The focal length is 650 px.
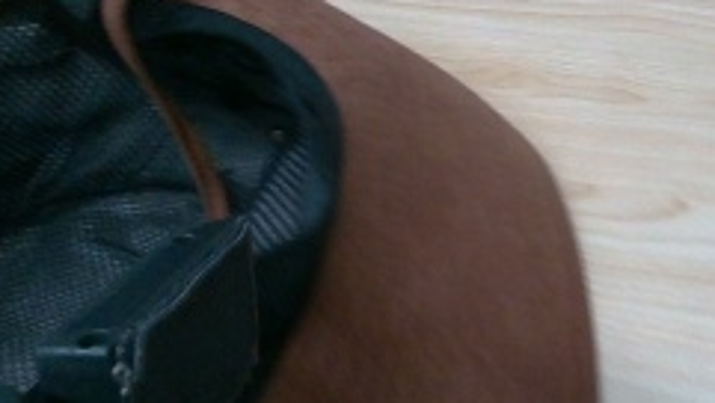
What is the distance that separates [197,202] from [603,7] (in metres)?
0.216

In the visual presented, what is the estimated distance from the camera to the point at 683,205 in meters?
0.218

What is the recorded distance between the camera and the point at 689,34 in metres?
0.286

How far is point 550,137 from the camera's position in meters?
0.254

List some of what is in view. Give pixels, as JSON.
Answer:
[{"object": "brim", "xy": [440, 360]}]

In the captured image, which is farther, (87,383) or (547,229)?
(547,229)

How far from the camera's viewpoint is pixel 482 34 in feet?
1.025

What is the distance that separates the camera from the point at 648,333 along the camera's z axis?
187mm

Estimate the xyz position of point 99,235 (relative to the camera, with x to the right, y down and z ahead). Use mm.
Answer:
(-93, 13, 249)

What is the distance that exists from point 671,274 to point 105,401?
0.185 m

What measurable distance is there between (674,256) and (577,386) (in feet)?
0.203

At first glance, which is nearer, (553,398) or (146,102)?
(553,398)

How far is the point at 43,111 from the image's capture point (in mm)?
240

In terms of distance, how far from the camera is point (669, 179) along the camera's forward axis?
228 millimetres

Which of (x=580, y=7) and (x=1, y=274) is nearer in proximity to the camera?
(x=1, y=274)

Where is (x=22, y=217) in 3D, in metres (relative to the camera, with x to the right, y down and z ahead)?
(-0.121, 0.006, 0.253)

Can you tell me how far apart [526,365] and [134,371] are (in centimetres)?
13.7

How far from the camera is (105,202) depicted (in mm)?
256
